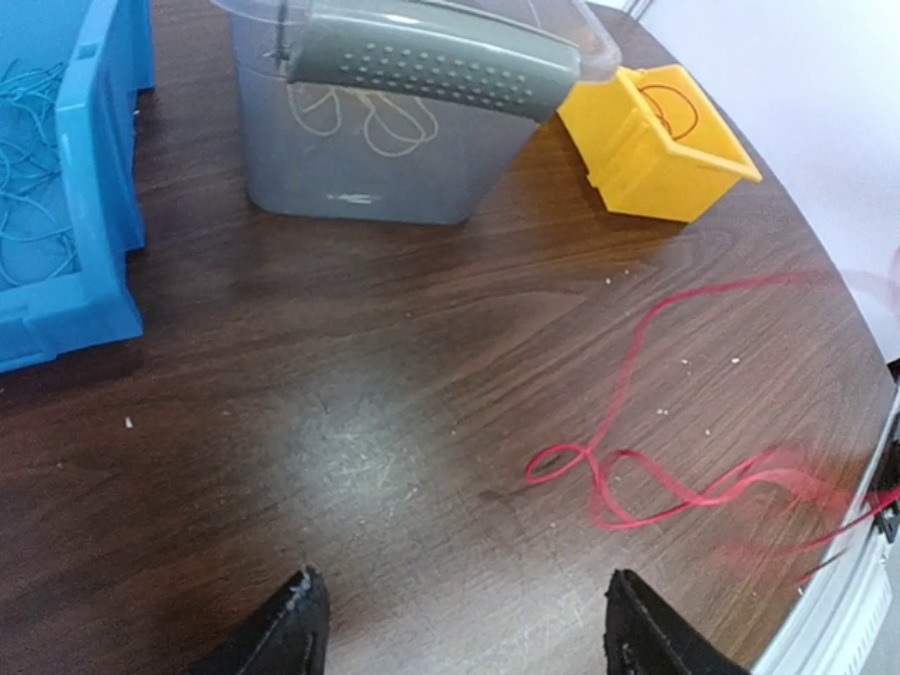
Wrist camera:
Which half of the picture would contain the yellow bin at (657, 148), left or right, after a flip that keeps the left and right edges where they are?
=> Right.
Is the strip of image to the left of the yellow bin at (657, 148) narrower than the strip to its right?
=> No.
